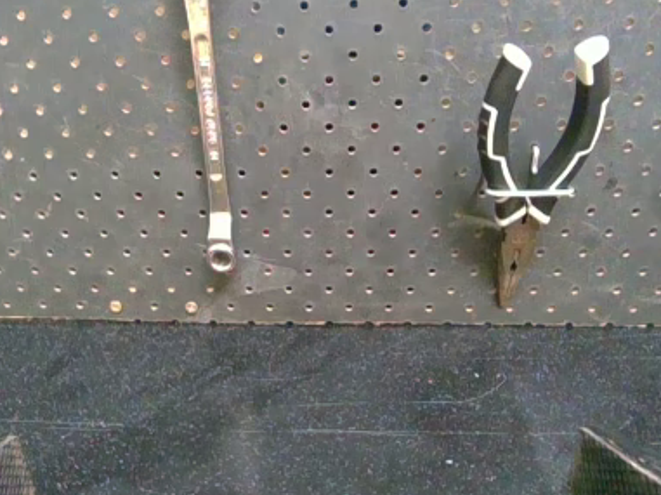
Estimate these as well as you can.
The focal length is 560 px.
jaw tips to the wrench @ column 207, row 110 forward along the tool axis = 246 millimeters
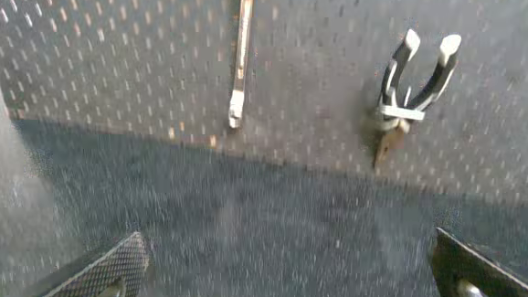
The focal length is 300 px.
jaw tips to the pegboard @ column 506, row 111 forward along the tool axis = 247 millimeters
